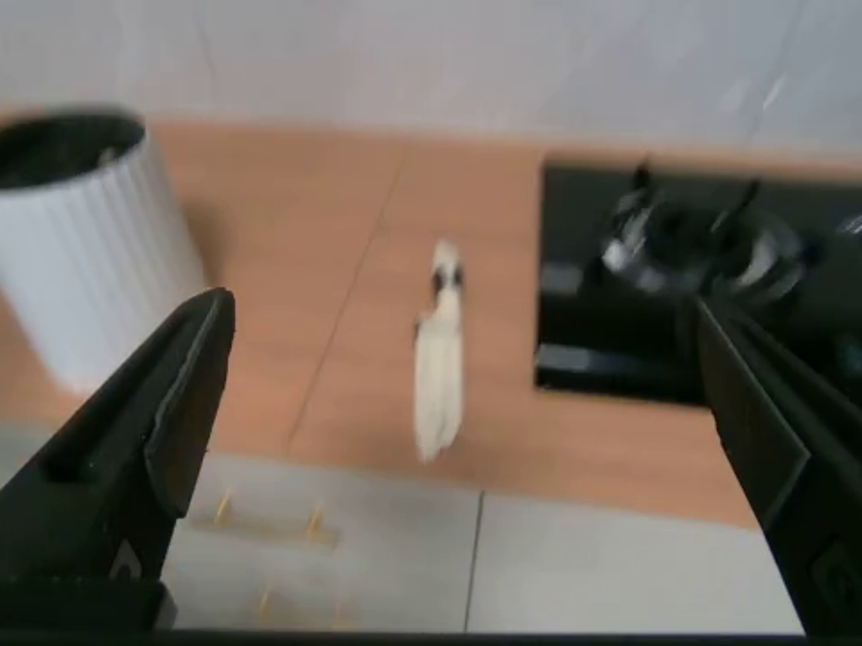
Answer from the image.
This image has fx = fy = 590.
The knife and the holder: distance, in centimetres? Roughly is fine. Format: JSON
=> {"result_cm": 30}
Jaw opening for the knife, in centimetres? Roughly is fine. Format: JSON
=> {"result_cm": 5}
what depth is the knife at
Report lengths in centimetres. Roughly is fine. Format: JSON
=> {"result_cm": 53}
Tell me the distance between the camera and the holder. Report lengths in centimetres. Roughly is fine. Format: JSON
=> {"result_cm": 42}
